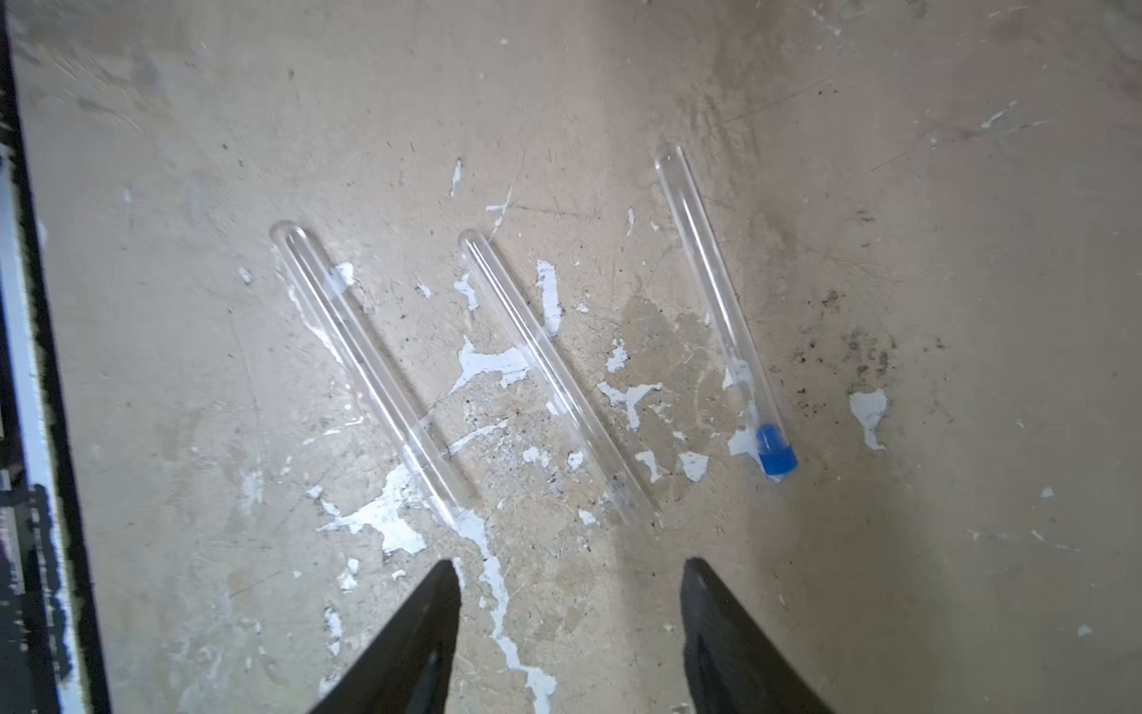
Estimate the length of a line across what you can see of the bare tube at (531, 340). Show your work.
Actual size ≈ 16.1 cm
Edges: (463, 232), (648, 524)
Size in pixels = sqrt((648 - 463)^2 + (524 - 232)^2) = 346 px
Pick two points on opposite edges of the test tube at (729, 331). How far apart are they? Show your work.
Actual size ≈ 16.1 cm
Edges: (664, 151), (783, 477)
Size in pixels = sqrt((783 - 664)^2 + (477 - 151)^2) = 347 px
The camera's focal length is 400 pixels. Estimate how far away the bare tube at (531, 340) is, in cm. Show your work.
Depth = focal length * actual size / size in pixels = 400 * 16.1 / 346 = 18.6 cm
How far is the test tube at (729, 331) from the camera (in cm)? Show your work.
Depth = focal length * actual size / size in pixels = 400 * 16.1 / 347 = 18.6 cm
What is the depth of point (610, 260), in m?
0.20
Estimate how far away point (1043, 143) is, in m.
0.22
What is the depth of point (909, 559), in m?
0.21
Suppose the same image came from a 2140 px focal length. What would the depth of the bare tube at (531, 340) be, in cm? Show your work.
Depth = focal length * actual size / size in pixels = 2140 * 16.1 / 346 = 99.6 cm
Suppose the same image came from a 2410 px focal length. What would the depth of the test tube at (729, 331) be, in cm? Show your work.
Depth = focal length * actual size / size in pixels = 2410 * 16.1 / 347 = 111.8 cm
